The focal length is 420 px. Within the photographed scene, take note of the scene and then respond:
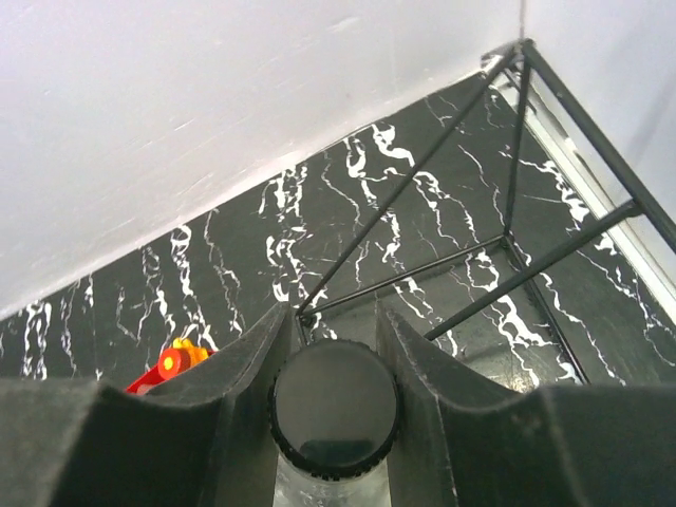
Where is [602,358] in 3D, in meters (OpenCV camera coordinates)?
(0.194, 0.074, 0.302)

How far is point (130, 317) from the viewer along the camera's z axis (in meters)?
0.456

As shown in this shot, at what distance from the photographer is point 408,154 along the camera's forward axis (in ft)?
1.370

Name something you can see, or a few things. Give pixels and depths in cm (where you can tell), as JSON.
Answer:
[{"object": "wine bottle", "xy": [334, 407], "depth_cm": 9.4}, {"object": "wine rack", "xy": [414, 174]}]

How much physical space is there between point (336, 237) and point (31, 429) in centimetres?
38.1

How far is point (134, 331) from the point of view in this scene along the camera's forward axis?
448 millimetres

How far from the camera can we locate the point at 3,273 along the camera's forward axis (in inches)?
18.47

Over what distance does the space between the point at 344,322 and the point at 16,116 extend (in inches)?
12.56

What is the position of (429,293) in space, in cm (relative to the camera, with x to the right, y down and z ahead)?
(7.9, 3.1, 36.1)

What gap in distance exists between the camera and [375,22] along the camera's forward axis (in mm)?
360

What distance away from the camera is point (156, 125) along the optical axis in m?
0.376

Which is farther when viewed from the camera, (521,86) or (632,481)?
(521,86)

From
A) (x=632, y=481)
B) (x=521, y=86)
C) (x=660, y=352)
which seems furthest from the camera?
(x=660, y=352)

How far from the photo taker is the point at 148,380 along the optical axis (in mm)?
383

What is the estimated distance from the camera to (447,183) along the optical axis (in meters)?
0.393

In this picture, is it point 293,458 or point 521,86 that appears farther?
point 521,86

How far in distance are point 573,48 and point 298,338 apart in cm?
33.7

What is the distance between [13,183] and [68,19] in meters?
0.176
